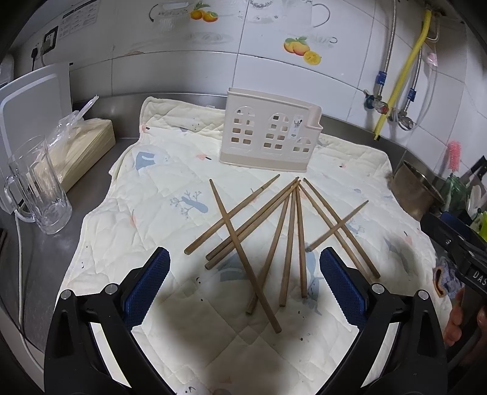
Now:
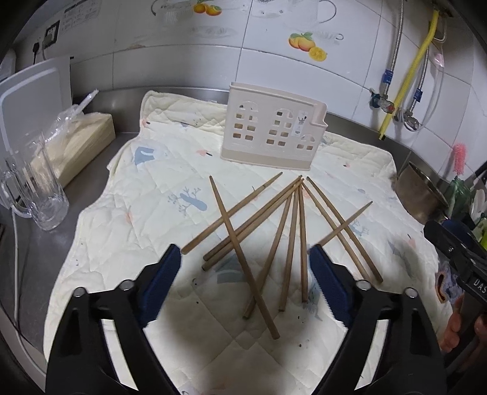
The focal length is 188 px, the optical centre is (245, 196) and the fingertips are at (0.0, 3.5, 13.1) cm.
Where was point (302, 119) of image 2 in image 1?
[297, 122]
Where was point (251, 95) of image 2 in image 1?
[248, 100]
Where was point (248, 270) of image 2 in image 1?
[250, 268]
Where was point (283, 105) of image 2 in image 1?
[279, 109]
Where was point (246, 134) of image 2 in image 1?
[243, 138]
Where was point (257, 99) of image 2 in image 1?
[254, 104]
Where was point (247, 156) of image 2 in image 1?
[246, 159]
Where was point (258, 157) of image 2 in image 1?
[256, 160]
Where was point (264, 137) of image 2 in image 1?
[262, 140]
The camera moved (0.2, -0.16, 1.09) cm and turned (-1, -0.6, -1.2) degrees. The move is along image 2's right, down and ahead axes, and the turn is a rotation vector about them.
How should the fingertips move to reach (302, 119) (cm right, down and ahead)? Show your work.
Same point in image 1: (297, 122)
Lens distortion: small
Corrected for the turn = (297, 122) rotated by (1, 0.6, 1.2) degrees = (301, 119)
Disparity in x = 301 − 302 = -1 px, too small to triangulate
Depth ≈ 30.0 cm
Right of the camera ≈ 10.0 cm
Down from the camera ≈ -13.5 cm
From the fingertips = (right, down, depth) − fingertips = (10.0, -13.5, 30.0) − (0.0, 3.5, 13.1) = (10.0, -17.0, 16.9) cm
Would the fingertips close on that exact spot? no
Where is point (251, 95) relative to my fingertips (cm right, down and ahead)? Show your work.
Same point in image 1: (248, 100)
Lens distortion: too large to triangulate
Depth ≈ 27.1 cm
Right of the camera ≈ 1.0 cm
Down from the camera ≈ -16.3 cm
From the fingertips = (right, down, depth) − fingertips = (1.0, -16.3, 27.1) − (0.0, 3.5, 13.1) = (1.0, -19.8, 14.0) cm
Would the fingertips close on that exact spot? no
